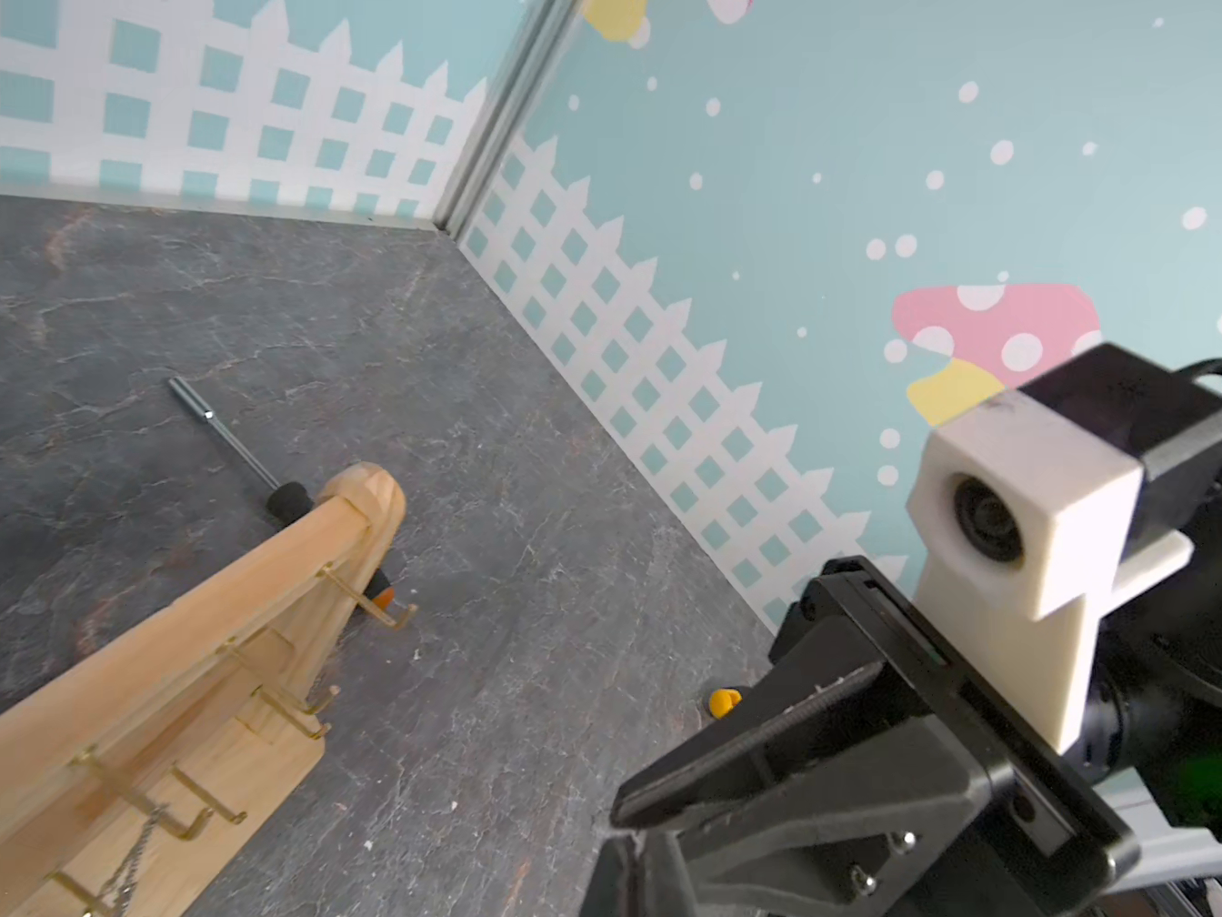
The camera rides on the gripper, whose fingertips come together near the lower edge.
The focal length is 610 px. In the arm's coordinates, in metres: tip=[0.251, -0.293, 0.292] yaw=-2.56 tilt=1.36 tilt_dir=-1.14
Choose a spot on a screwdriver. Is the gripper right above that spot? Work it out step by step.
Screwdriver: pixel (290, 494)
Going straight down, the gripper lands: below the picture
Gap right in the picture ≈ -0.099 m
Gap up in the picture ≈ 0.276 m
Picture right, in the arm's axes = (cos(yaw), sin(yaw)) = (cos(-2.56), sin(-2.56)) = (-0.836, -0.549)
Picture up, in the arm's axes = (-sin(yaw), cos(yaw)) = (0.549, -0.836)
Move = gap right × picture right + gap up × picture up = -0.099 × (-0.836, -0.549) + 0.276 × (0.549, -0.836) = (0.234, -0.176) m
Target = tip + move = (0.251, -0.293) + (0.234, -0.176) = (0.485, -0.469) m
Distance to move = √(0.234² + (-0.176)²) = 0.293 m
Lined up (within 0.02 m)? 0.293 ≥ 0.02, so no
